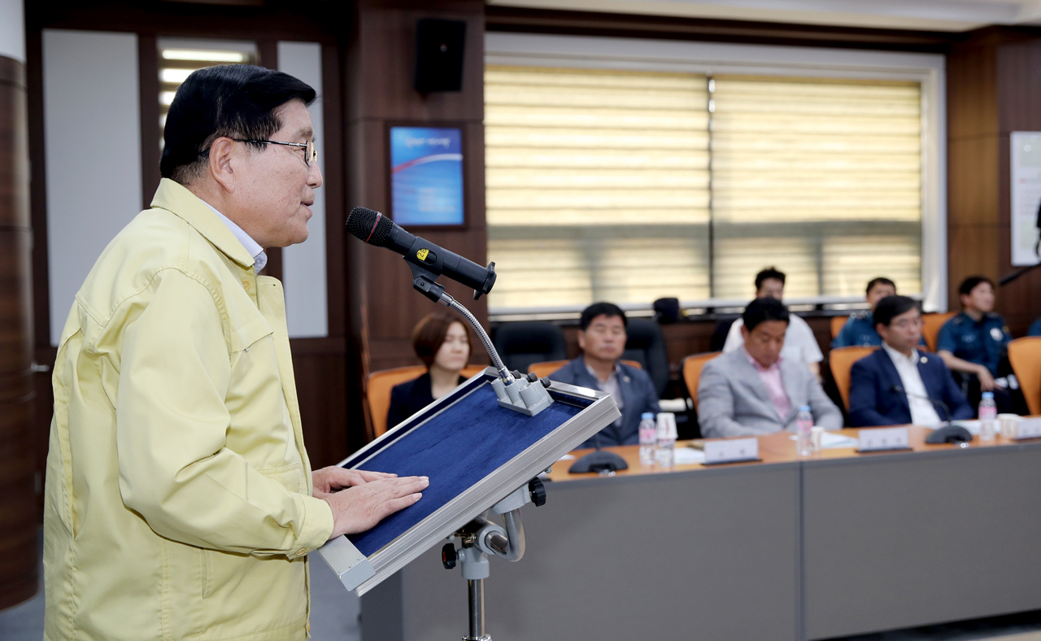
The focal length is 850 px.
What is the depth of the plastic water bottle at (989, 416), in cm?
315.6
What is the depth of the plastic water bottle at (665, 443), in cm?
279.7
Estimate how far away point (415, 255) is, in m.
1.219
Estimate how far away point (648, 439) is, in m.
2.873
